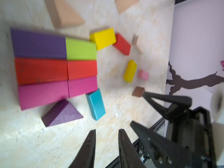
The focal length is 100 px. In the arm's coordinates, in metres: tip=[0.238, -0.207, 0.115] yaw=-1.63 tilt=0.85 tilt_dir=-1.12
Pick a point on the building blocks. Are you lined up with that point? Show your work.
Building blocks: pixel (57, 66)
Where the gripper would land, going straight down: (71, 112)
Offset right in the image: about -0.013 m
Offset up in the image: about 0.067 m
Image right, in the arm's axes = (cos(yaw), sin(yaw)) = (cos(-1.63), sin(-1.63)) = (-0.059, -0.998)
Image up, in the arm's axes = (-sin(yaw), cos(yaw)) = (0.998, -0.059)
Move = offset right * image right + offset up * image up = -0.013 * (-0.059, -0.998) + 0.067 * (0.998, -0.059) = (0.068, 0.009) m
Target = tip + move = (0.238, -0.207) + (0.068, 0.009) = (0.306, -0.198) m
Distance to move = sqrt(0.068^2 + 0.009^2) = 0.069 m
Lined up (within 0.02 m)? 0.069 >= 0.02, so no
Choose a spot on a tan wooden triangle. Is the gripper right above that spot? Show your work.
Tan wooden triangle: pixel (65, 14)
Where the gripper would land, going straight down: (71, 112)
Offset right in the image: about -0.006 m
Offset up in the image: about 0.132 m
Image right, in the arm's axes = (cos(yaw), sin(yaw)) = (cos(-1.63), sin(-1.63)) = (-0.059, -0.998)
Image up, in the arm's axes = (-sin(yaw), cos(yaw)) = (0.998, -0.059)
Move = offset right * image right + offset up * image up = -0.006 * (-0.059, -0.998) + 0.132 * (0.998, -0.059) = (0.132, -0.002) m
Target = tip + move = (0.238, -0.207) + (0.132, -0.002) = (0.370, -0.209) m
Distance to move = sqrt(0.132^2 + (-0.002)^2) = 0.132 m
Lined up (within 0.02 m)? 0.132 >= 0.02, so no
